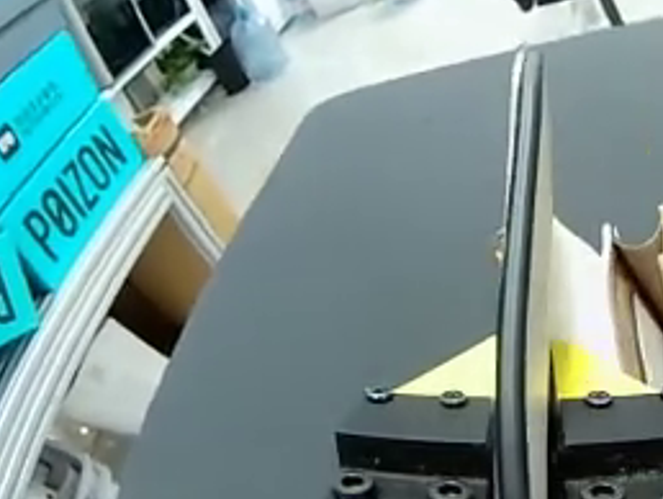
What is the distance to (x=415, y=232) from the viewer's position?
504 millimetres

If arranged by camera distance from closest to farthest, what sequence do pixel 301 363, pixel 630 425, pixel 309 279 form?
pixel 630 425 < pixel 301 363 < pixel 309 279

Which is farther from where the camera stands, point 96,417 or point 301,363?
point 96,417

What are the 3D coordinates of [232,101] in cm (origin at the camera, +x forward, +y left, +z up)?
(343.4, 67.8, 91.0)

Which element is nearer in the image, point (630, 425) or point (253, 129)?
point (630, 425)

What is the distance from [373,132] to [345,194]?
0.114m

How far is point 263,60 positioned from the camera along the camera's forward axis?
334.9 centimetres

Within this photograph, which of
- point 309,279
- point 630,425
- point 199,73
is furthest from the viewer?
point 199,73

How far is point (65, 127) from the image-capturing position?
895 mm

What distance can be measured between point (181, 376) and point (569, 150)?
1.460 feet

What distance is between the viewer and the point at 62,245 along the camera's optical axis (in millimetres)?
870

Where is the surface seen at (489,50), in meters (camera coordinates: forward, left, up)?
(2.319, -0.708, 0.922)

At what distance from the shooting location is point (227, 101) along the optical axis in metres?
3.479

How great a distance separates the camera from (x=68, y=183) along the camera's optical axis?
89.3cm

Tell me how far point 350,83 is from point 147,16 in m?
1.442

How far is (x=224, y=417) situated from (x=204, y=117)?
128.82 inches

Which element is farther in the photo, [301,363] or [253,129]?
[253,129]

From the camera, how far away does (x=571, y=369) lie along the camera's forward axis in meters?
0.098

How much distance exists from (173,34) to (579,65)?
3.130 meters

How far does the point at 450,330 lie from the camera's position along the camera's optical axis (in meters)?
0.406

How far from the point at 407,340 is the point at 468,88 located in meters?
0.369

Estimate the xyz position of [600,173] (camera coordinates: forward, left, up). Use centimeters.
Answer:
(43.2, -23.4, 6.4)

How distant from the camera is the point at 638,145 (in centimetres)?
43.0
